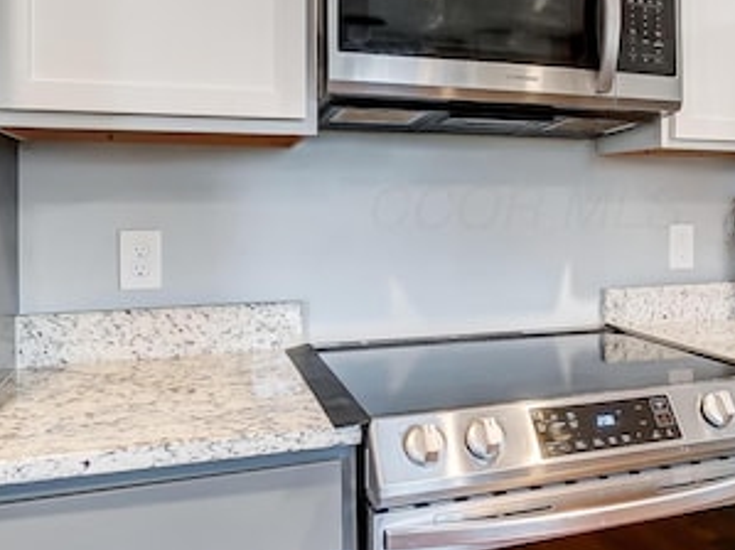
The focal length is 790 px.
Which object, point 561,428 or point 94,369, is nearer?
point 561,428

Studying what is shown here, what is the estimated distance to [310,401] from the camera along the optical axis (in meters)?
1.33

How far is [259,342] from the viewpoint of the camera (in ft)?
5.86

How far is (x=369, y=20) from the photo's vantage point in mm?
1412

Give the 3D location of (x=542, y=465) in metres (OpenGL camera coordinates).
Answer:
(0.27, -0.29, -1.20)

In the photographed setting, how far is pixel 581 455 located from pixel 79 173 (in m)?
1.15

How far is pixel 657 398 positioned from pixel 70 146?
125cm

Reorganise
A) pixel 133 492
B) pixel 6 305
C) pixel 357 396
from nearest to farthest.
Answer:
pixel 133 492 < pixel 357 396 < pixel 6 305

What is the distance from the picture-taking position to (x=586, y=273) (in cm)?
197

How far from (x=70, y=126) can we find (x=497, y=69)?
2.43 ft

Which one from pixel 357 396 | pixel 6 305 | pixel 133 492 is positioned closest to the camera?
pixel 133 492

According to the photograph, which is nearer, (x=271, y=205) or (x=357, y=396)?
(x=357, y=396)

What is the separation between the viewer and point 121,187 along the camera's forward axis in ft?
5.72

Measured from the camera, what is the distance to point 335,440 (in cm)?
118

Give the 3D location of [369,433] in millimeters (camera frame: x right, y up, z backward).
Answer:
(11, -226, -1179)

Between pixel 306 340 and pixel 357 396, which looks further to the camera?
pixel 306 340

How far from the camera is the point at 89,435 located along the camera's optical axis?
1.19 meters

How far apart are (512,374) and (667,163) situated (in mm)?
881

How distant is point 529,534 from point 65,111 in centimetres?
101

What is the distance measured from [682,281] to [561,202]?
1.38 feet

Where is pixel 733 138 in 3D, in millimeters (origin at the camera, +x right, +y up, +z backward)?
(839, 310, -1667)

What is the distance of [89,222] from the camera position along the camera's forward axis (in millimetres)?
1737

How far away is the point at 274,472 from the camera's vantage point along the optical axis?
118cm
